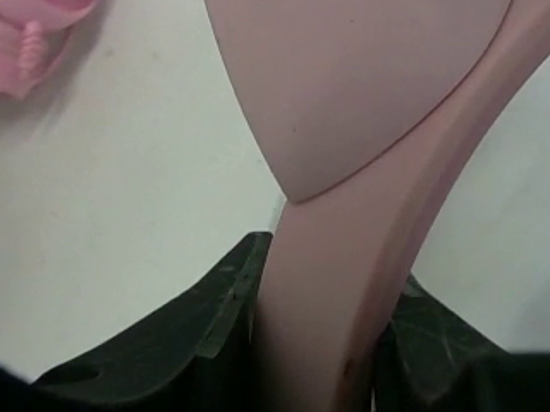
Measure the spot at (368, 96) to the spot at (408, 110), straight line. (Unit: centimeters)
0.5 cm.
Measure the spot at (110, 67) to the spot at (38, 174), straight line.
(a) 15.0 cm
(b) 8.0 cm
b
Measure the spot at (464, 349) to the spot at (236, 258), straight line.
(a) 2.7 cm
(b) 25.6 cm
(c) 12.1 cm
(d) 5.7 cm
d
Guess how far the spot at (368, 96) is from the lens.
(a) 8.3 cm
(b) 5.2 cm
a
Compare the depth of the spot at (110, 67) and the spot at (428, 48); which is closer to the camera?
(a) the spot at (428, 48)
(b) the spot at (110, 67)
a
